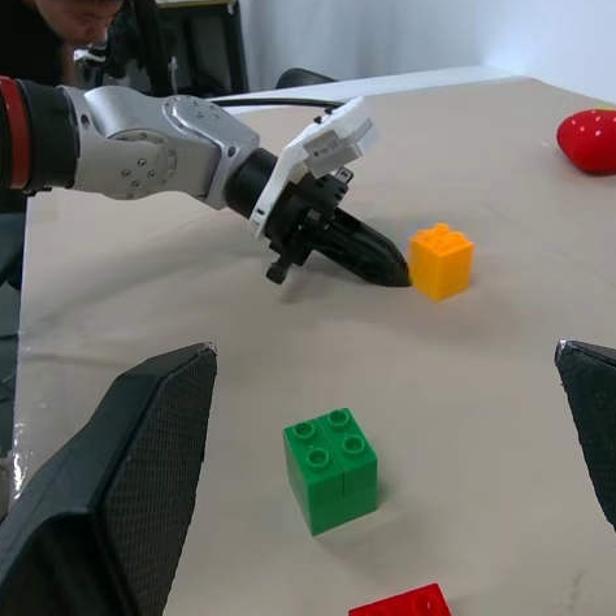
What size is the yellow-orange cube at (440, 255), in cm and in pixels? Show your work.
True span ~ 5.2 cm
Edge pixels: (438, 299), (443, 224)
Span in the image = sqrt((443 - 438)**2 + (299 - 224)**2) = 75 px
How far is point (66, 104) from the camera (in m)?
0.282
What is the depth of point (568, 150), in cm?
52.4
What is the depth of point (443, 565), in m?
0.196
